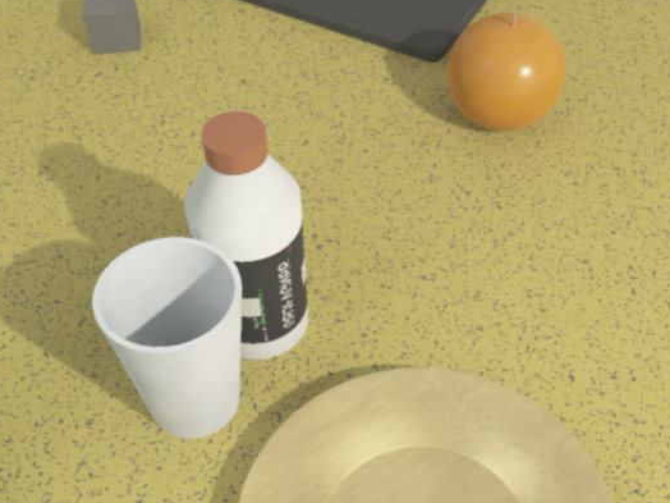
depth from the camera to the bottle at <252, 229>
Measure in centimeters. 43.5 centimeters.
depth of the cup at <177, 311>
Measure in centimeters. 47.6 centimeters.
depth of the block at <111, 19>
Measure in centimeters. 67.7 centimeters.
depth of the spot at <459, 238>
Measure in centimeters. 56.9 centimeters.
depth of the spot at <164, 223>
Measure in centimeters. 58.2 centimeters.
